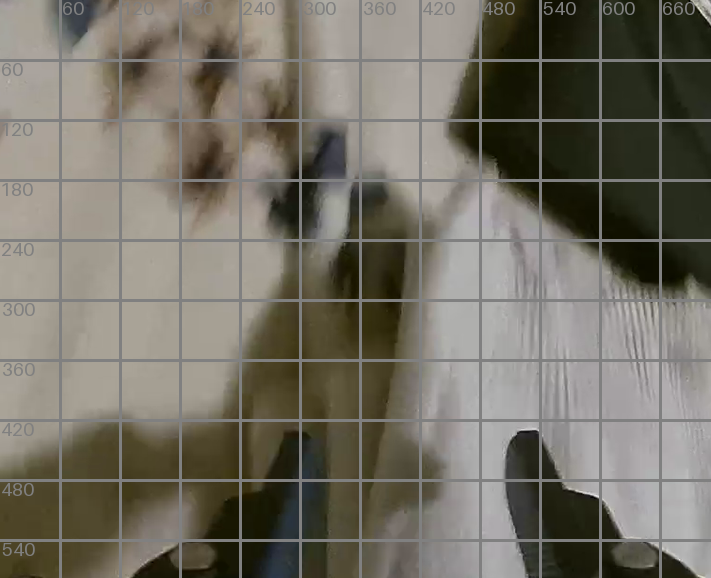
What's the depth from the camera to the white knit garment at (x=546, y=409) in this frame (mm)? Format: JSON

{"value_mm": 227}

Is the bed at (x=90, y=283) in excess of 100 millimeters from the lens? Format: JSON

{"value": true}

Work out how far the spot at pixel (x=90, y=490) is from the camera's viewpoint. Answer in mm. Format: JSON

{"value_mm": 139}

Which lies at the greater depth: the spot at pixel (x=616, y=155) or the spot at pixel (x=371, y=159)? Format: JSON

{"value": "spot at pixel (x=616, y=155)"}

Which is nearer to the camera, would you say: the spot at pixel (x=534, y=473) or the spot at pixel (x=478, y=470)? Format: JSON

{"value": "spot at pixel (x=534, y=473)"}

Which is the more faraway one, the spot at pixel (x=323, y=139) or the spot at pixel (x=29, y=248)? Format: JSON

{"value": "spot at pixel (x=323, y=139)"}

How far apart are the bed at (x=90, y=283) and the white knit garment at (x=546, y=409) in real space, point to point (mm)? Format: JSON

{"value_mm": 179}

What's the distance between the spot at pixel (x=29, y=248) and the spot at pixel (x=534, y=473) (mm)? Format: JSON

{"value_mm": 139}

